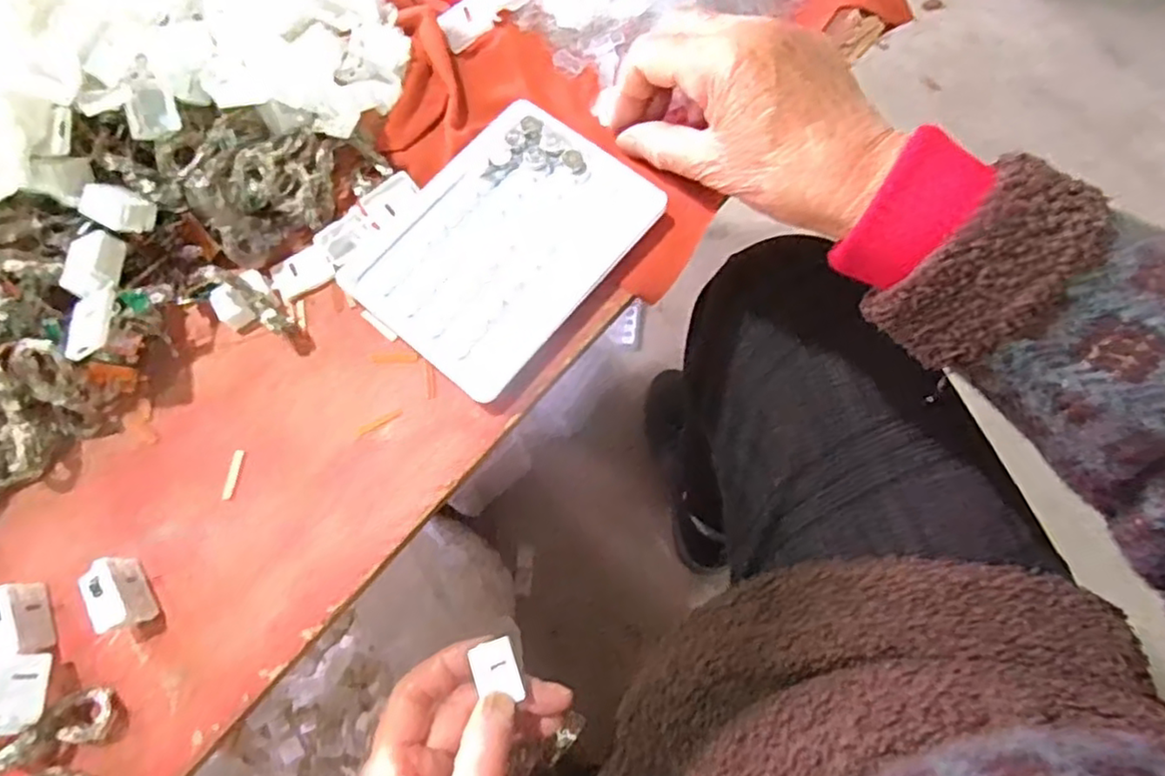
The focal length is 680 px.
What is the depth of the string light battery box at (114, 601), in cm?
27.8
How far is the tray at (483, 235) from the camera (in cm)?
32.2
